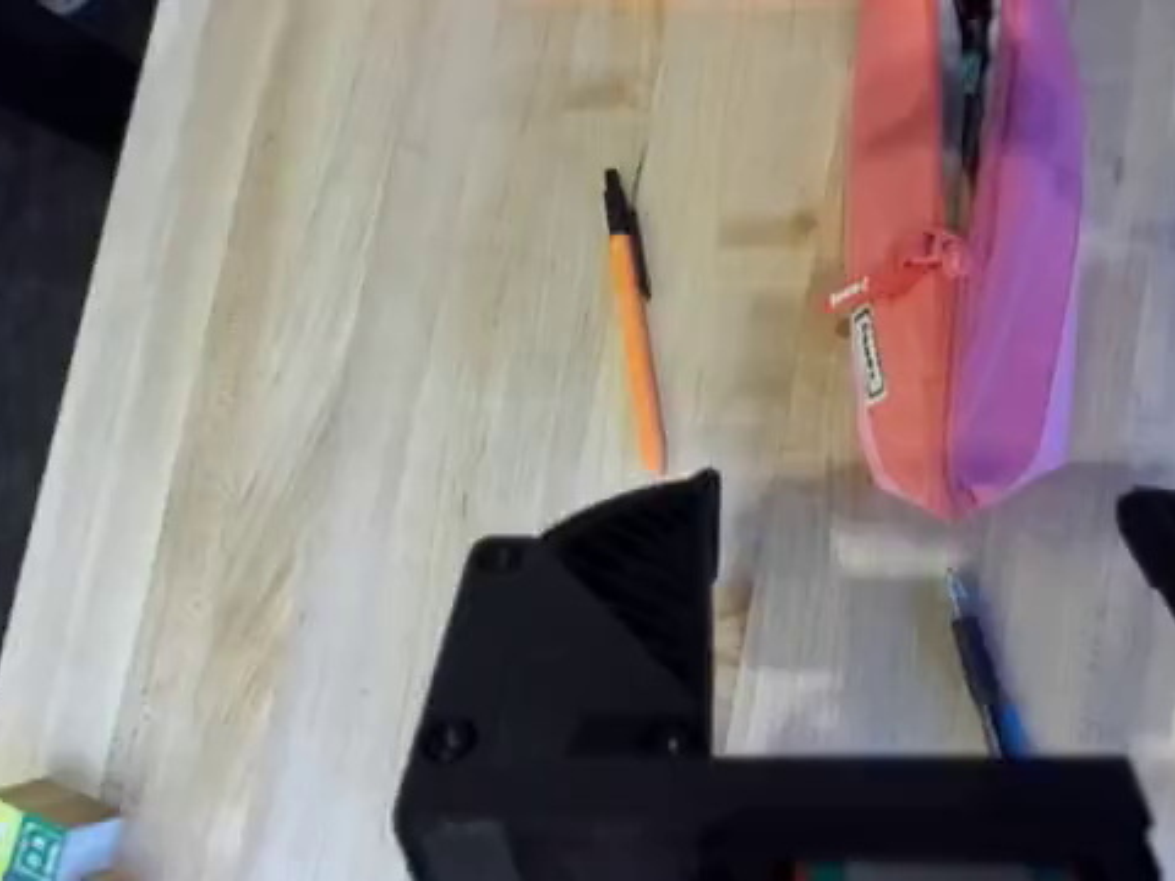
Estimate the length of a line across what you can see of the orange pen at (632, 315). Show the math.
Physical span ≈ 14.2 cm
Edges: (618, 173), (649, 470)
Span in the image = sqrt((649 - 618)^2 + (470 - 173)^2) = 299 px
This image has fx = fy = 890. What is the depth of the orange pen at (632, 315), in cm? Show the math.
Depth = focal length * physical span / span in the image = 890 * 14.2 / 299 = 42.3 cm
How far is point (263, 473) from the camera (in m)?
0.457
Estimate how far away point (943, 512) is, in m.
0.343
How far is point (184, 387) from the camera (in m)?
0.476
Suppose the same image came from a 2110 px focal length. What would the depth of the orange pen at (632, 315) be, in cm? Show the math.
Depth = focal length * physical span / span in the image = 2110 * 14.2 / 299 = 100.2 cm
